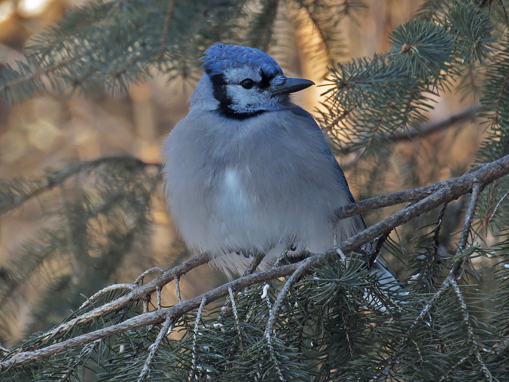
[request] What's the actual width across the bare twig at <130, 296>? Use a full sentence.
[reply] Side to side, the width of the bare twig at <130, 296> is about 0.2in.
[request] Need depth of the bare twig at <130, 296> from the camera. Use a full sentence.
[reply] The distance between the lens and the bare twig at <130, 296> is 17.6in.
